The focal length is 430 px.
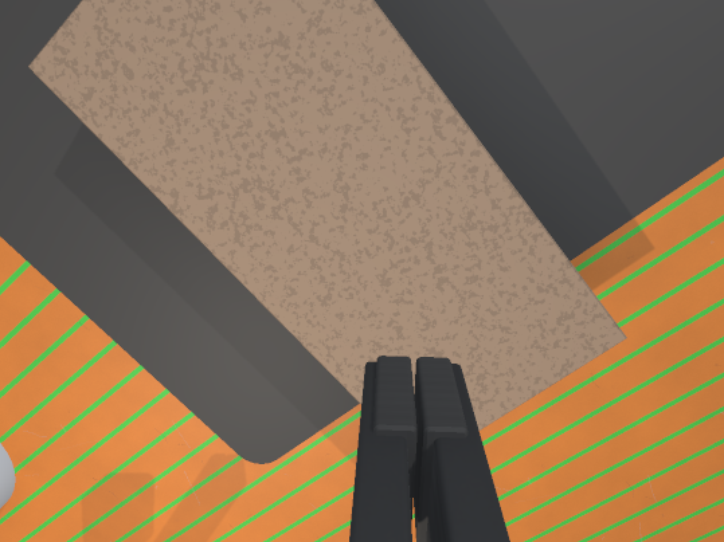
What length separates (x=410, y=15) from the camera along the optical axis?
0.620ft

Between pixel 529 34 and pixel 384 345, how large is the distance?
0.152m

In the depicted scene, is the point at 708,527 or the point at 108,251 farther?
the point at 708,527

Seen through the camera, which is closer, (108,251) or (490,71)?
(490,71)

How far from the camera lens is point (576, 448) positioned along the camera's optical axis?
25.7cm

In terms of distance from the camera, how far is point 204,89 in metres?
0.160

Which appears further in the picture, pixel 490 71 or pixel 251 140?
pixel 490 71

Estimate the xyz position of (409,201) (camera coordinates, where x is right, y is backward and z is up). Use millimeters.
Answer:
(19, -168, 27)

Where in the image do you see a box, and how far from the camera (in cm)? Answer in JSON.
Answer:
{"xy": [323, 165], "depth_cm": 16.6}

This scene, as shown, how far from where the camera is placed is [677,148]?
19.8 centimetres

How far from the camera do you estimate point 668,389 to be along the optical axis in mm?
240

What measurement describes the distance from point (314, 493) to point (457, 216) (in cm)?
21.1

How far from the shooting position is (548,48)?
189mm

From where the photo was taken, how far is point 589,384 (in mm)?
243

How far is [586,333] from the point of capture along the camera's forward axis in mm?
181

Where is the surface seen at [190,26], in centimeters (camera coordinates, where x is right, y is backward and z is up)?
(-6.0, -15.4, 8.6)

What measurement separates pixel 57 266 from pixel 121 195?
5.8 cm

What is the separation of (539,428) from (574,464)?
0.035 metres
